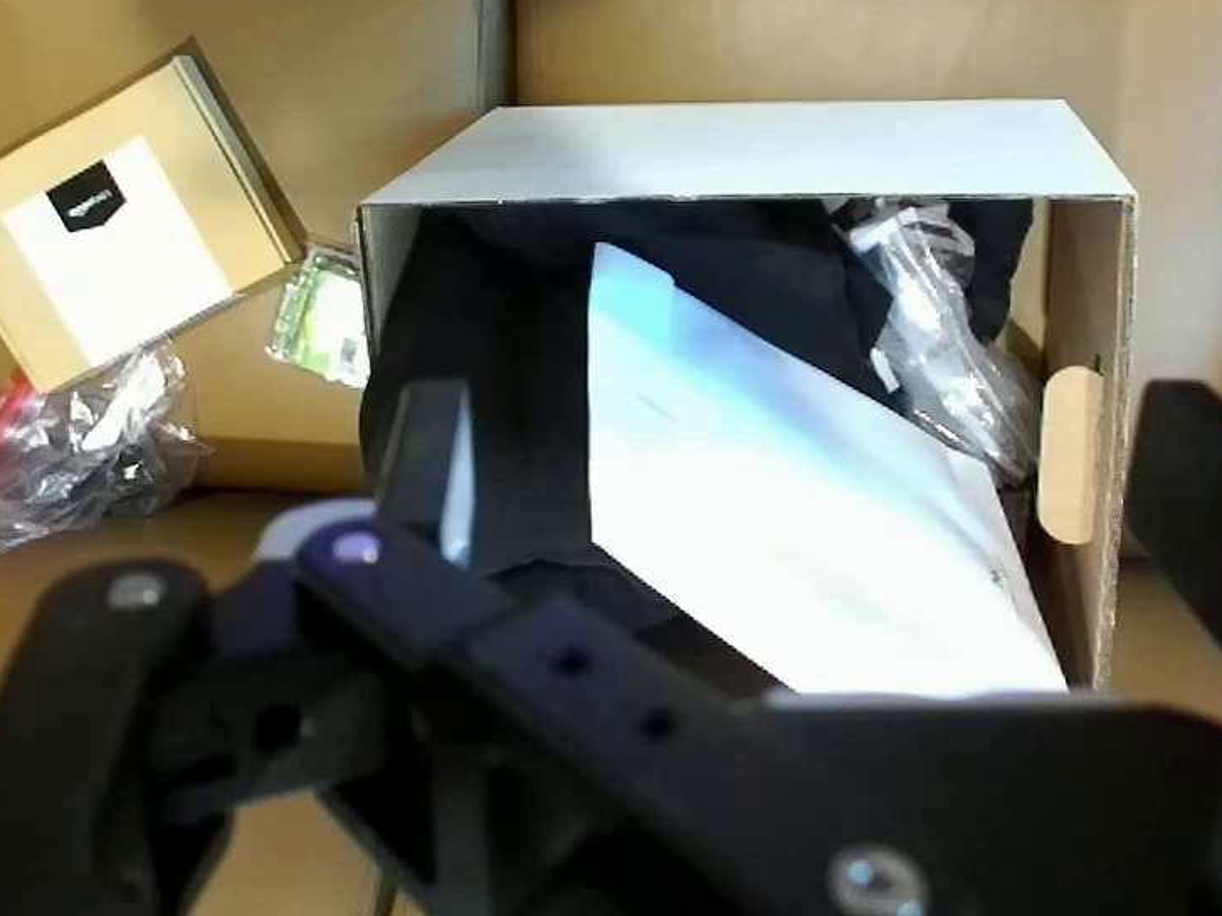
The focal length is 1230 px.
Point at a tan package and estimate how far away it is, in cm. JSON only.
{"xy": [111, 226], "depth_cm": 89.4}
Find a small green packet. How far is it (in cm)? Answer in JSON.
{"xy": [321, 316], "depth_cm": 91.5}
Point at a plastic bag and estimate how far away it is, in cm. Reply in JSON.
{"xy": [68, 463], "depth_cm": 97.1}
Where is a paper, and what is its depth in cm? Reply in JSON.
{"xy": [777, 494], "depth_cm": 60.1}
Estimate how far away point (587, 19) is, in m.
0.87
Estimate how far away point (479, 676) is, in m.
0.09
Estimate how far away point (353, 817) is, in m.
0.11
